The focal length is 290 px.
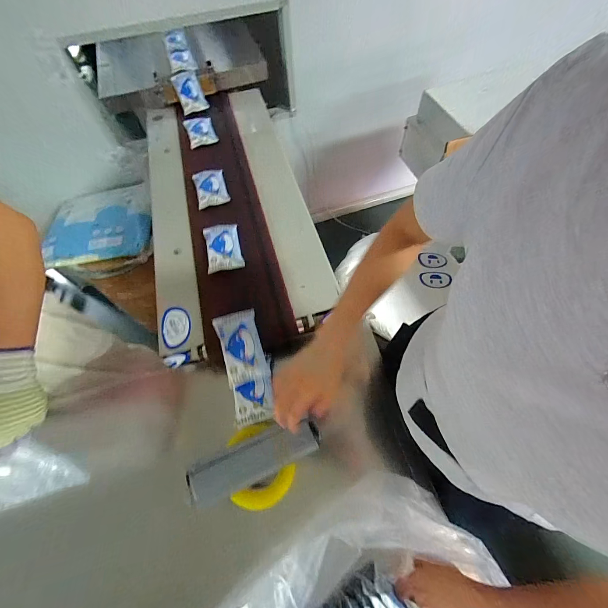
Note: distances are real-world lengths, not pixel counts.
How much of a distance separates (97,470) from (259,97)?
1.356 meters

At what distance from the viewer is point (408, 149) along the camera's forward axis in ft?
3.864

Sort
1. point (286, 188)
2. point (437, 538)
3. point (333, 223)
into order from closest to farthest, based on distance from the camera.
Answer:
point (437, 538)
point (286, 188)
point (333, 223)

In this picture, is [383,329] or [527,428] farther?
[383,329]

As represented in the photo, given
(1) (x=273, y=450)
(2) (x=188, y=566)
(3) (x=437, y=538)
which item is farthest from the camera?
(2) (x=188, y=566)

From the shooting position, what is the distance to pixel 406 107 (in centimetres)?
153.4

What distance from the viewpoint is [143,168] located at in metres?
1.230

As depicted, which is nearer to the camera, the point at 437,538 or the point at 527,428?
the point at 527,428

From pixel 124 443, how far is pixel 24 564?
27.8cm

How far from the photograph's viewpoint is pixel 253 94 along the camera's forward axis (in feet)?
3.753

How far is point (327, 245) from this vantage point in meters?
1.752

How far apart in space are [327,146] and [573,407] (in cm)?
154.3

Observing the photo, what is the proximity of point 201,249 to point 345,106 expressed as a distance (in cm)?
107.4

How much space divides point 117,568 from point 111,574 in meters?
0.014

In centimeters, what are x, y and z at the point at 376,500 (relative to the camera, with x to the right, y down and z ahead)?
(11.7, 31.6, 47.3)

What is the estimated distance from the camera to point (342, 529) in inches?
17.45

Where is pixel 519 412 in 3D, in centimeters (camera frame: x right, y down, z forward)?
(15.4, 7.8, 21.0)

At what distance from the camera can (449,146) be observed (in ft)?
2.769

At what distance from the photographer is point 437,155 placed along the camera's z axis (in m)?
1.222

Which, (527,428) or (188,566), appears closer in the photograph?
(527,428)

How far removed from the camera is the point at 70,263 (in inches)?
41.55

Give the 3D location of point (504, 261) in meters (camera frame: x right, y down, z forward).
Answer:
(0.139, -0.029, 0.204)

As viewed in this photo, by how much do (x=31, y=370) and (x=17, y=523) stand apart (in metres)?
0.564
